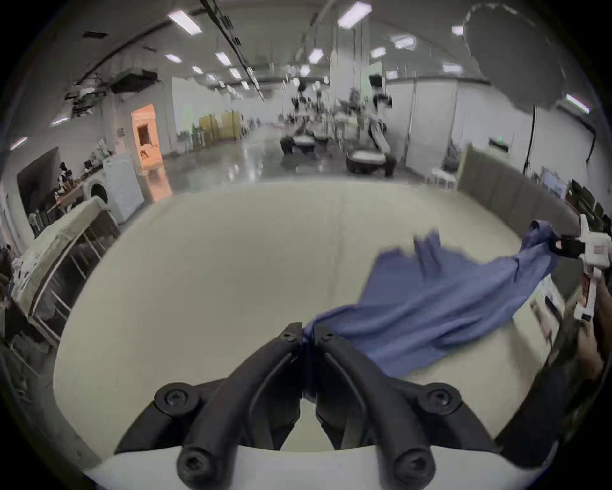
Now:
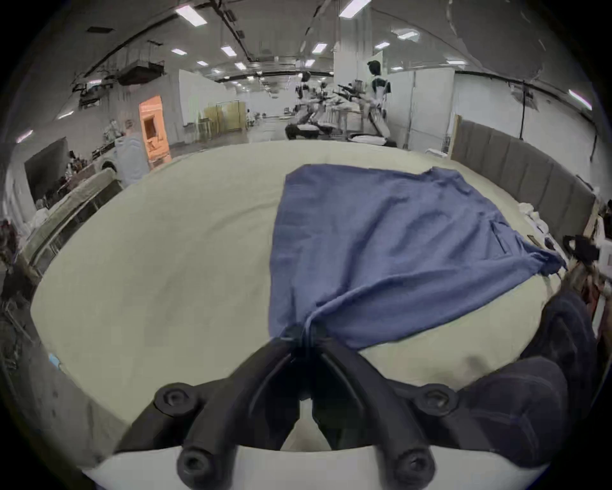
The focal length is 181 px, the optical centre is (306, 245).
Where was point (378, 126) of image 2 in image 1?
[378, 142]
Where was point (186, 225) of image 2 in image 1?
[205, 376]
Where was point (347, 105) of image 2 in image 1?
[345, 118]
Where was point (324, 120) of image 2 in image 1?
[320, 130]
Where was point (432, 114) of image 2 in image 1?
[433, 127]
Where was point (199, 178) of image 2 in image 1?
[194, 268]
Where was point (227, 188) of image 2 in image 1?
[232, 308]
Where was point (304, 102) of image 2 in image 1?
[301, 114]
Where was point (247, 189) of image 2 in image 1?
[257, 317]
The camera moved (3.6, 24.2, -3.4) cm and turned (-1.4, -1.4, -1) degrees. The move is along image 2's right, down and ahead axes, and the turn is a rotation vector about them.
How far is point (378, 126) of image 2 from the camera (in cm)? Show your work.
Same point in image 1: (378, 142)
Lens distortion: too large to triangulate
Depth by eye ≈ 211.2 cm
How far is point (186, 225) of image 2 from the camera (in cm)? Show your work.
Same point in image 1: (205, 376)
Lens distortion: too large to triangulate
Depth by eye ≈ 26.1 cm
